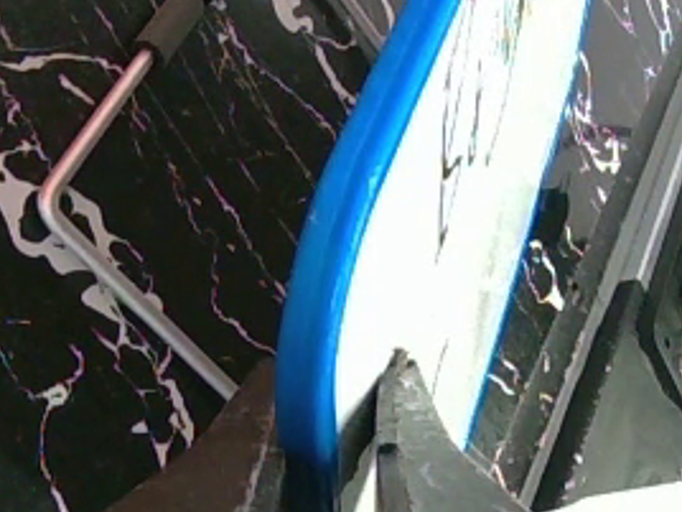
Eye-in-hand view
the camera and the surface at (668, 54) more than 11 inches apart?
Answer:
yes
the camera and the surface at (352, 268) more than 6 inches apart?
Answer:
no
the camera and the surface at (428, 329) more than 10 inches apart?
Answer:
no
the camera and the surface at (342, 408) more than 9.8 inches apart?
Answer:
no
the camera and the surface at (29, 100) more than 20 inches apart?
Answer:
no
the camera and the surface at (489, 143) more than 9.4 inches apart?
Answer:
no
